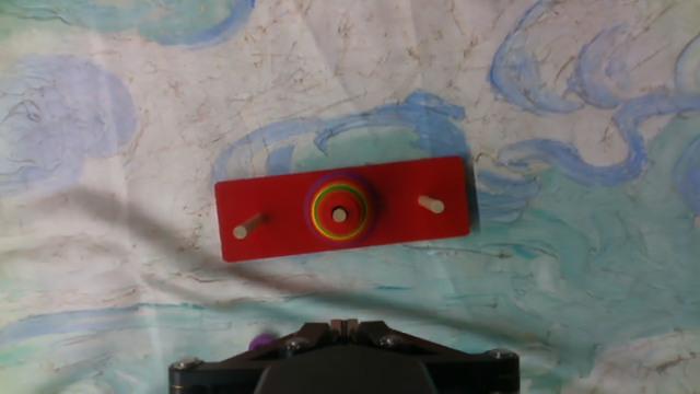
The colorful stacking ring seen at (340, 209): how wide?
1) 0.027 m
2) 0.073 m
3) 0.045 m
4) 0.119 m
3
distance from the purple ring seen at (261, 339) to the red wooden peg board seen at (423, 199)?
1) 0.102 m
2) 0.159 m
2
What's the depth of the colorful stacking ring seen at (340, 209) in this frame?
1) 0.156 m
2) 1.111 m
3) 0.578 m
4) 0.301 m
4
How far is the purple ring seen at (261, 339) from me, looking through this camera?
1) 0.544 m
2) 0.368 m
2
